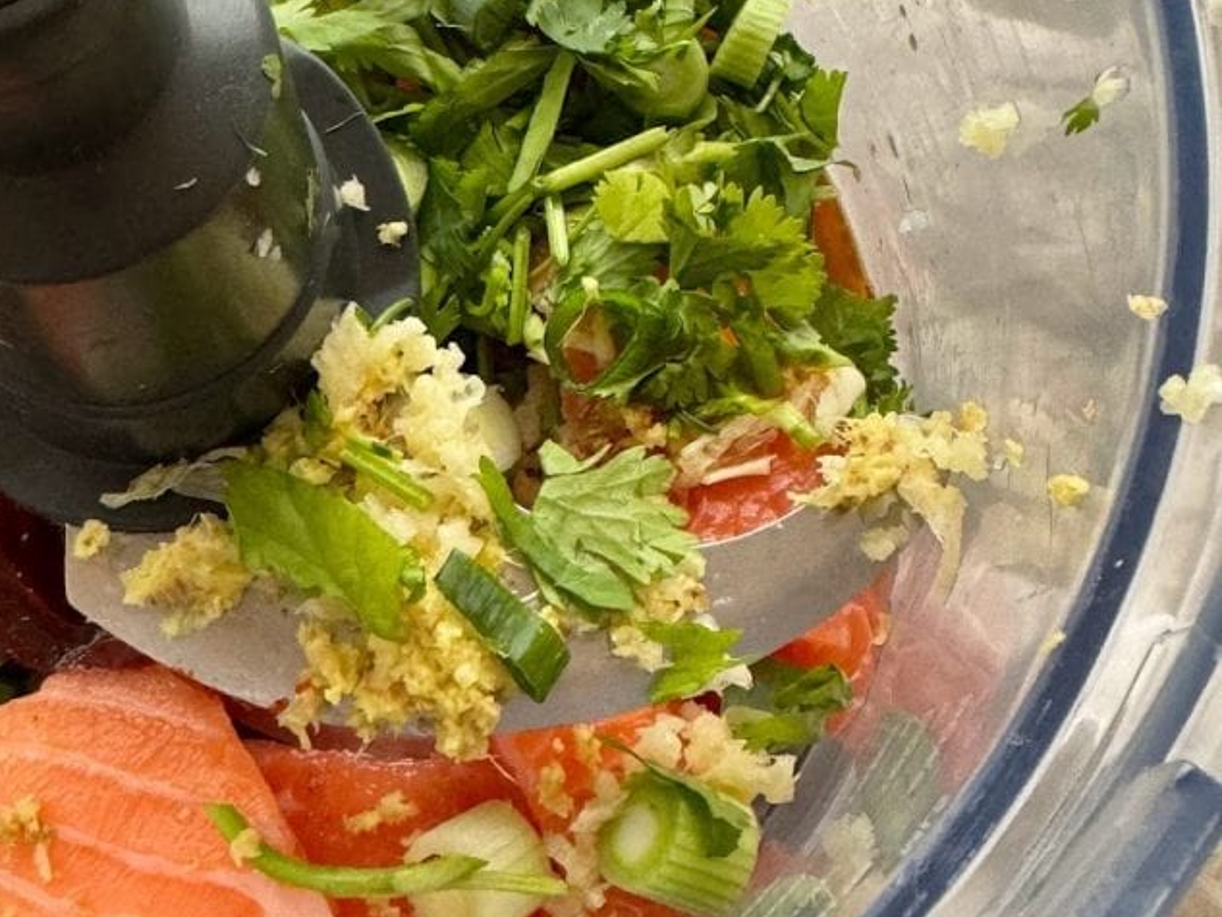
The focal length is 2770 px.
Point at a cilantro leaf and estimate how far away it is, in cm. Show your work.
Location: (595, 526)
Endpoints: (491, 506), (695, 543)
Apparent size = sqrt((695 - 491)**2 + (543 - 506)**2) = 207 px
Real size ~ 2.2 cm
Depth = focal length * real size / apparent size = 2770 * 2.2 / 207 = 29.4 cm
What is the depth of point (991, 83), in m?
0.335
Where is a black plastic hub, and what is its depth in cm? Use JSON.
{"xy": [76, 132], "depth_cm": 24.4}
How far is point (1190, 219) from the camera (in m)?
0.303
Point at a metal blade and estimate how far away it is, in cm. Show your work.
Location: (593, 676)
Endpoints: (95, 622), (873, 576)
Apparent size = sqrt((873 - 95)**2 + (622 - 576)**2) = 779 px
Real size ~ 8.5 cm
Depth = focal length * real size / apparent size = 2770 * 8.5 / 779 = 30.2 cm
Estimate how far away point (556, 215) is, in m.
0.320
